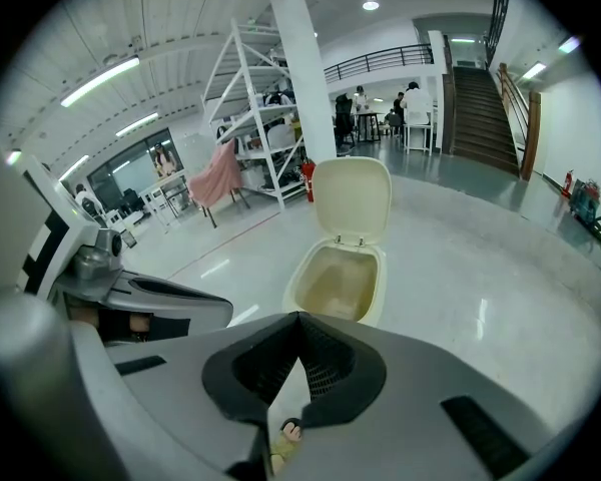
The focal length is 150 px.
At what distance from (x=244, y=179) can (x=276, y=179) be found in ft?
2.719

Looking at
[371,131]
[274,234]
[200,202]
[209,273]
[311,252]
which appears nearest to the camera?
[311,252]

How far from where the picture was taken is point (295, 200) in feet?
5.588

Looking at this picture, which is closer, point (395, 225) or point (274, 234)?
point (395, 225)

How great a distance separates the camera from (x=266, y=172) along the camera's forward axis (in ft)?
6.909

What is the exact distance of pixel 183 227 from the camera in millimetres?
1862

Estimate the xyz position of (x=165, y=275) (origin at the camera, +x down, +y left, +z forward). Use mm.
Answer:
(311, 1208, 1070)

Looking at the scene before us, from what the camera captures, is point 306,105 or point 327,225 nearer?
point 327,225

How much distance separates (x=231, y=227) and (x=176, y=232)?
106.7 centimetres

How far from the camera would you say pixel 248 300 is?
2.533 ft

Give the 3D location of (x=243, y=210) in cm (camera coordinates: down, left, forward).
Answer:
(-36.7, 70.2, 178.8)

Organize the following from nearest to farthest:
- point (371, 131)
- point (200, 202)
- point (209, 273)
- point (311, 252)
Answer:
point (311, 252)
point (209, 273)
point (200, 202)
point (371, 131)

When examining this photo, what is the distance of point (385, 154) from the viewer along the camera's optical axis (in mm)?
1740

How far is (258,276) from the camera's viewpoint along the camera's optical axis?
0.903 meters

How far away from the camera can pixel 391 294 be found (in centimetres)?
64.4

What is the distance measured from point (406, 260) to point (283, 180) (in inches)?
57.34

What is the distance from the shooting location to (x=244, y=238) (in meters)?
1.277

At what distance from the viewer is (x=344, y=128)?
2.590 meters

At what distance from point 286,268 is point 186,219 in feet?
7.148

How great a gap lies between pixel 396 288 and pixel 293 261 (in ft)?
1.978

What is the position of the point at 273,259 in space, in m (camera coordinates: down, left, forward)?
(0.125, 0.179, 1.002)

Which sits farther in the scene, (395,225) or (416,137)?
(416,137)

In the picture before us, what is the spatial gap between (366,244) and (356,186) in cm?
16.2
